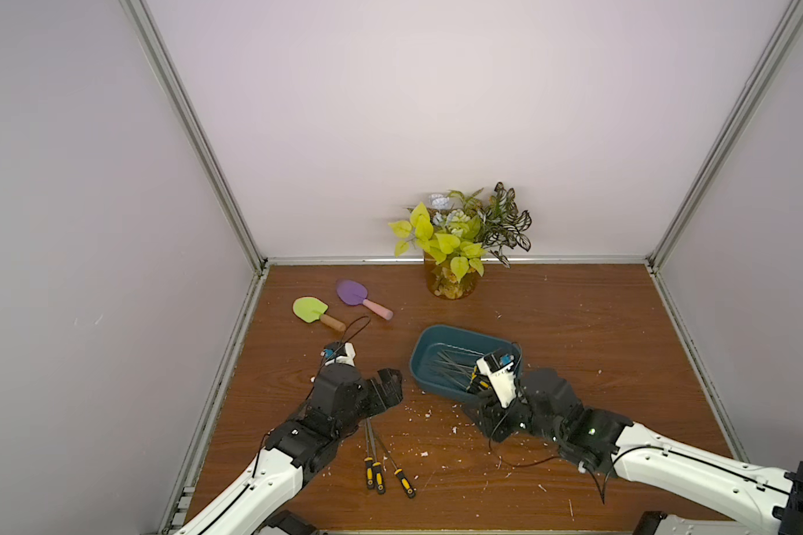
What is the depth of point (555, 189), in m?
1.08
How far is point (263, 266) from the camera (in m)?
1.26
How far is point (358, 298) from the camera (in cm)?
115.4
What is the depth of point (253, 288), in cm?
125.4
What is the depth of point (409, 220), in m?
0.99
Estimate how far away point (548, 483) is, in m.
0.84
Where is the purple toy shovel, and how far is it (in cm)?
(355, 295), 116.8 cm
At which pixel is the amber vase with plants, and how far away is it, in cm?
(457, 230), 103.8 cm
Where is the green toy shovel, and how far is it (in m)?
(311, 310), 1.126 m
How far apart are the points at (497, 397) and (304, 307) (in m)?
0.65
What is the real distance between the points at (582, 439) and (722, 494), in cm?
16.6
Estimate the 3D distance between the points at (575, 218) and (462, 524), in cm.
81.1
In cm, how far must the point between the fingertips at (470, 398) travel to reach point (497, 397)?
10.1
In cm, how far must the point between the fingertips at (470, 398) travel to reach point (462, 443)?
15.3
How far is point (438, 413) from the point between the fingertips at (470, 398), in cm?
17.1
